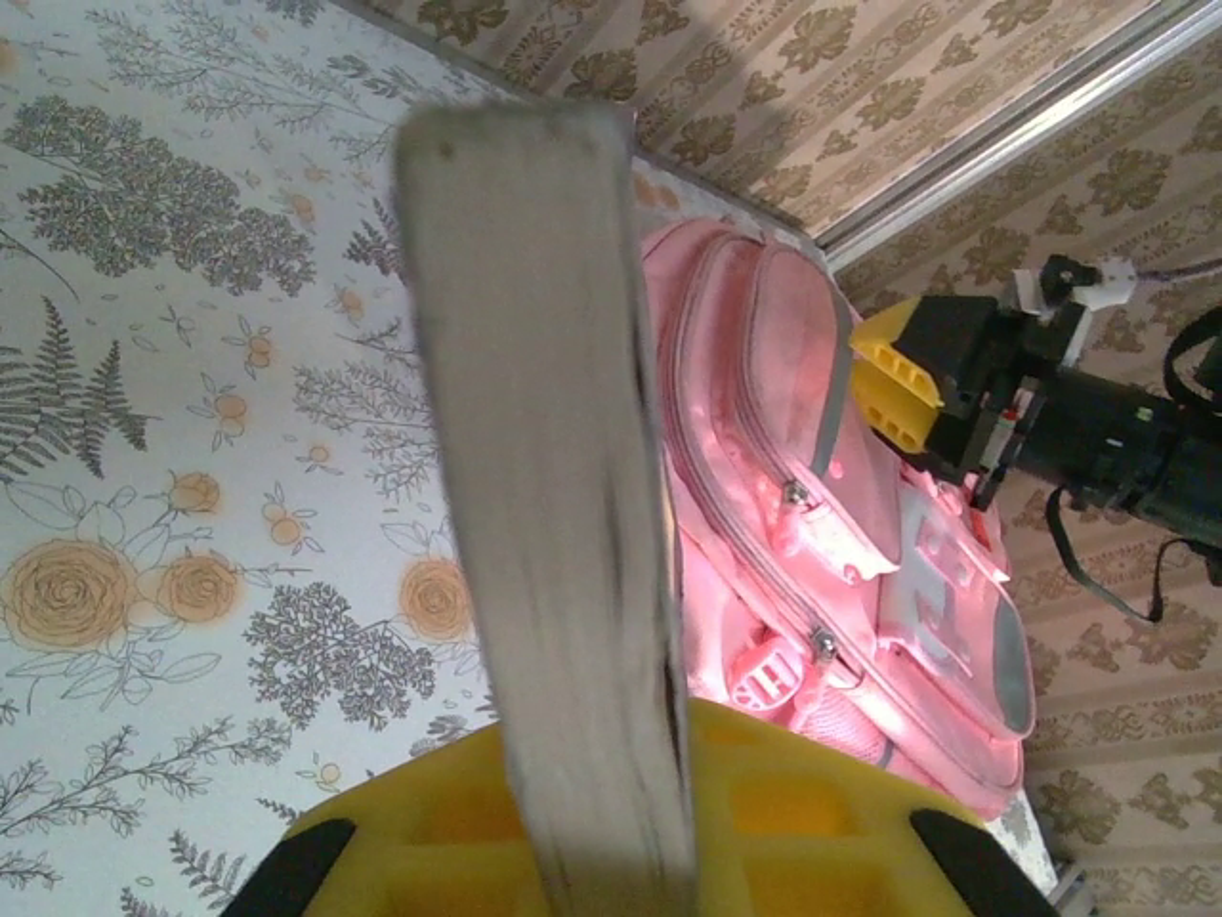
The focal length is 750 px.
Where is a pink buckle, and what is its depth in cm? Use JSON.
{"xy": [766, 677], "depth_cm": 37.3}
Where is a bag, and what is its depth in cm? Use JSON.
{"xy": [850, 619], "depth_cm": 39.4}
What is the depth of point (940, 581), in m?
0.467
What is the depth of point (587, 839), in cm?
5.3
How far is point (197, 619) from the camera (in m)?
0.286
